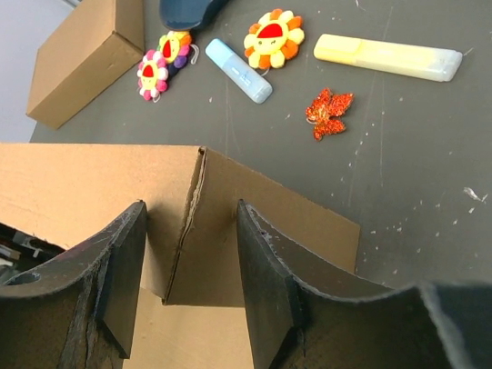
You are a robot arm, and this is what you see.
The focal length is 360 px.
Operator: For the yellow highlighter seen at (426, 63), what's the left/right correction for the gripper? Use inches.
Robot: 6.7 inches right.
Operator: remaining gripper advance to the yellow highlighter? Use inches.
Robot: 5.5 inches.
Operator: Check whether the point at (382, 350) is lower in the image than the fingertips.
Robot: Yes.
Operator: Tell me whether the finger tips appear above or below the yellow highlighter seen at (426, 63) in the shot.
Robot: Below.
